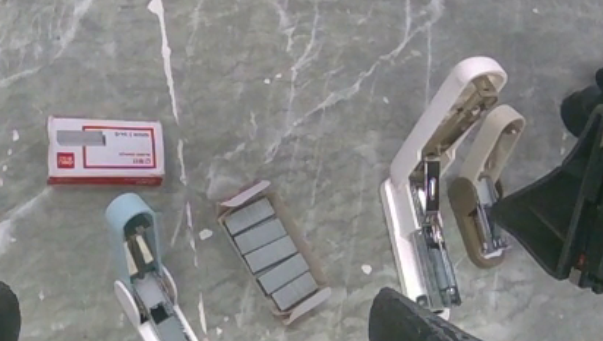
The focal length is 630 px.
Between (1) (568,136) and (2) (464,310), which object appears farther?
(1) (568,136)

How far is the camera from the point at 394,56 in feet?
1.652

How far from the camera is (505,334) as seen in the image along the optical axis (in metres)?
0.455

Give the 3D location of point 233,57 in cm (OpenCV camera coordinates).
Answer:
(-4.8, -7.7, 44.3)

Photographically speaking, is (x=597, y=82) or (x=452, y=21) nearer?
(x=452, y=21)

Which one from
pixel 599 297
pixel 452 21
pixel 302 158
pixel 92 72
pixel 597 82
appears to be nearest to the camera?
pixel 92 72

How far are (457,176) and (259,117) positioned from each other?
15.6cm

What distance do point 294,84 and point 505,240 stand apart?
0.191 m

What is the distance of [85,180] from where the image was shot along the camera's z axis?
35.9 cm

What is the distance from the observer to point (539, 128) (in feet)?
1.769

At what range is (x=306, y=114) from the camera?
45.2 cm

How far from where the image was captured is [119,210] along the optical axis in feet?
1.002

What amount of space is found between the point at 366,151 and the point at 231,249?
12.8cm

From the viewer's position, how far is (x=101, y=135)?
367 mm

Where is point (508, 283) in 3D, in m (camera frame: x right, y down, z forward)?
(0.147, 0.082, 0.472)

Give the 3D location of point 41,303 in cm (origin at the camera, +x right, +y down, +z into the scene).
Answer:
(-14.5, 7.4, 33.4)

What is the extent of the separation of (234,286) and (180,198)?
2.54 inches

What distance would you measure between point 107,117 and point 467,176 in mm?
250

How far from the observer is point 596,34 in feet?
2.000

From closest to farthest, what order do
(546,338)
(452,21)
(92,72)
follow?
(92,72), (546,338), (452,21)

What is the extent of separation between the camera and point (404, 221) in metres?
0.435

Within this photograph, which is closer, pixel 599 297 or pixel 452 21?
pixel 599 297
